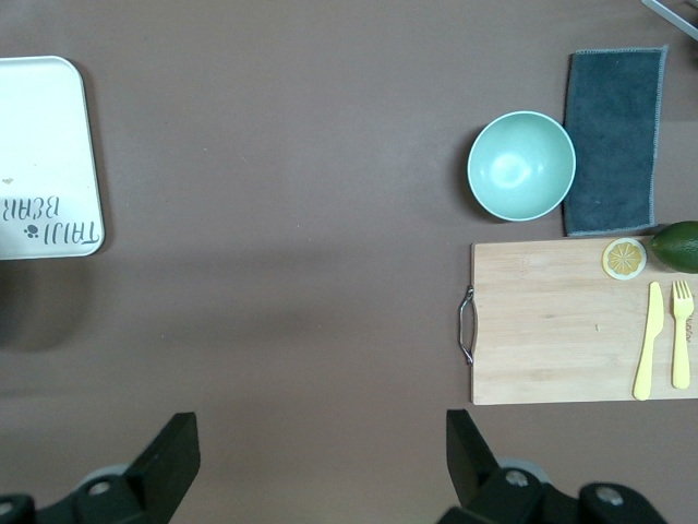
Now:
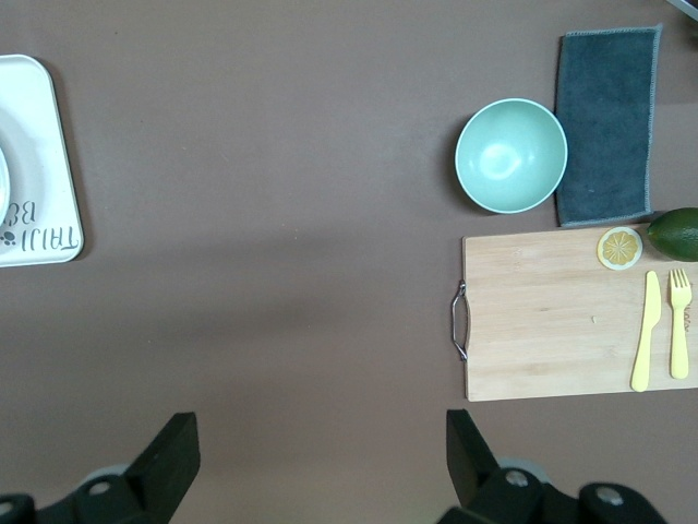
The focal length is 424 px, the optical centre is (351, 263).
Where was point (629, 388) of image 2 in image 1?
[632, 396]
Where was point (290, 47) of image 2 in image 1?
[312, 56]
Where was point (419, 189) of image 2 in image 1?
[431, 195]
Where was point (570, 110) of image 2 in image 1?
[579, 124]
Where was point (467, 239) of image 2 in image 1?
[476, 245]
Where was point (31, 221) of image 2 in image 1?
[54, 215]
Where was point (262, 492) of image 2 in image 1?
[267, 490]
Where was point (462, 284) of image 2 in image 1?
[471, 289]
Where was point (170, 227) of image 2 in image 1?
[189, 225]
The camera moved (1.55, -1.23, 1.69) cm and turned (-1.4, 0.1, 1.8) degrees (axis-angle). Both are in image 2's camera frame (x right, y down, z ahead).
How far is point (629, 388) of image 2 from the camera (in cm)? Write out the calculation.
Same point in image 1: (632, 396)
Lens distortion: small
Without the rotation = (632, 396) rotated by (1.4, -0.1, -1.8) degrees = (633, 376)
Parallax in y = 376 - 388 = -12 px
Pixels from centre = 376 - 263 = 113 px
Depth = (focal length · move down - pixels from centre · move ahead) / parallax = (424 · (-1.23) - 113 · 1.69) / (-12) = (-521.52 - 190.97) / (-12) = -712.49 / (-12) = 59.4 cm
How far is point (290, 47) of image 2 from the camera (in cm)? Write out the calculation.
Same point in image 1: (312, 56)
Lens distortion: small
Without the rotation = (312, 56) rotated by (1.4, -0.1, -1.8) degrees = (304, 44)
Parallax in x = 304 - 290 = 14 px
Pixels from centre = 304 - 351 = -47 px
Depth = (focal length · move right - pixels from centre · move ahead) / parallax = (424 · 1.55 - (-47) · 1.69) / 14 = (657.2 - (-79.43)) / 14 = 736.63 / 14 = 52.6 cm
